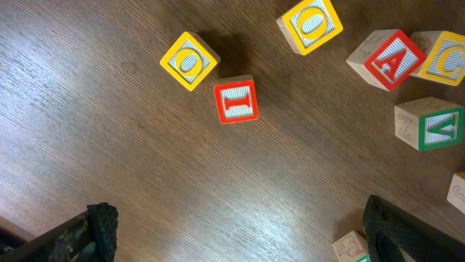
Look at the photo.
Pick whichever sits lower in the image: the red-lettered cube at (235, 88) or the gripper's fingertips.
the gripper's fingertips
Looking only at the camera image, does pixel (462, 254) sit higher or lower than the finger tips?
lower
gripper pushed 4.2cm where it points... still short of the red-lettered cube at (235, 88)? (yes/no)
yes
